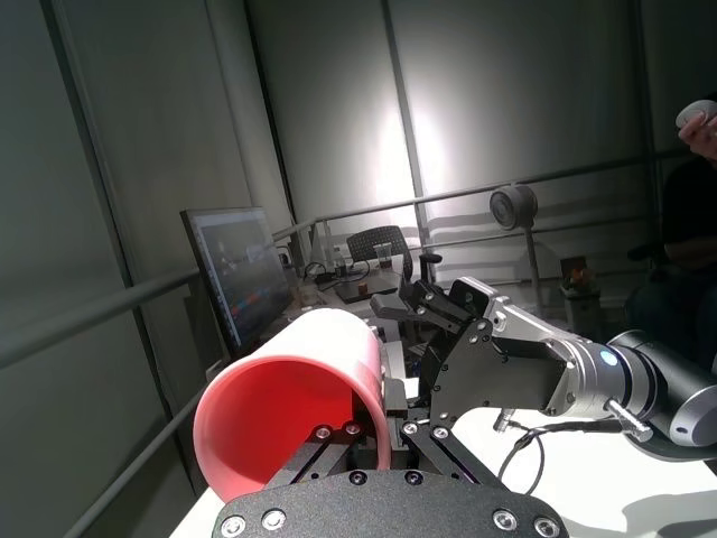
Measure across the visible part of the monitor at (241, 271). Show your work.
Actual size ≈ 35.5 cm
Edges: (221, 210), (261, 331)
Size in pixels = √((261 − 221)² + (331 − 210)²) = 127 px
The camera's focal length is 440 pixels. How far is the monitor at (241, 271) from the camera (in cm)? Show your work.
Distance = focal length × actual size / size in pixels = 440 × 35.5 / 127 = 123.0 cm
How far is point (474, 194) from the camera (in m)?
3.084
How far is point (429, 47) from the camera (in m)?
2.898
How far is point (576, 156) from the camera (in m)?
2.854
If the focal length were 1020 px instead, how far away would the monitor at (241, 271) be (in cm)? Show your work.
Distance = focal length × actual size / size in pixels = 1020 × 35.5 / 127 = 285.1 cm
